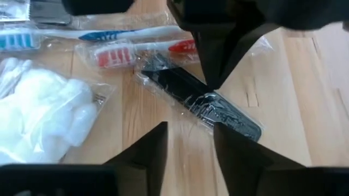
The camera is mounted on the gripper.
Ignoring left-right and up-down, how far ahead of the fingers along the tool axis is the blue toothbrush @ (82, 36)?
about 0.076 meters

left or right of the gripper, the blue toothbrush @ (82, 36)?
left

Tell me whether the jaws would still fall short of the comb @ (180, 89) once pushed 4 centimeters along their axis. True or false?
true

